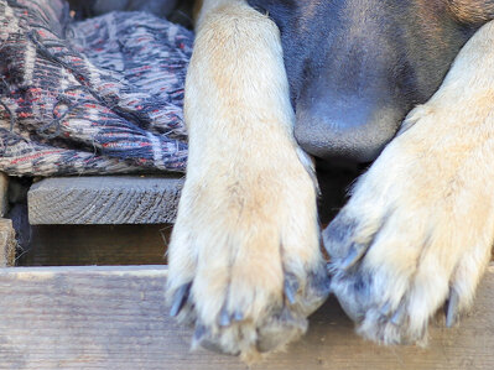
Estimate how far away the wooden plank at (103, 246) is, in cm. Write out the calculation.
Edge pixels: (28, 245), (167, 245)
Real size ≈ 5.9 cm
Size in pixels = 167 − 28 = 139 px
Focal length ≈ 2820 px
Distance from the camera = focal length × real size / size in pixels = 2820 × 5.9 / 139 = 119.7 cm
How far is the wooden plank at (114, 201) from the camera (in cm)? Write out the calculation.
Edge pixels: (27, 201), (179, 201)
Real size ≈ 6.3 cm
Size in pixels = 179 − 27 = 152 px
Distance from the camera = focal length × real size / size in pixels = 2820 × 6.3 / 152 = 116.9 cm
